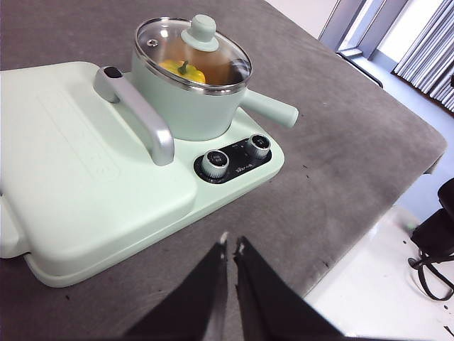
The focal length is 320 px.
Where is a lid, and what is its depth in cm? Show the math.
Location: (185, 51)
Opposite edges: (135, 42), (249, 60)
Size in the image = sqrt((249 - 135)^2 + (60 - 42)^2) = 115 px
Actual size: about 14.7 cm
Depth = focal length * actual size / size in the image = 320 * 14.7 / 115 = 40.9 cm
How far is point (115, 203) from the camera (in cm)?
30.6
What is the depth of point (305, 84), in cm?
77.8
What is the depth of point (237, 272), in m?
0.390
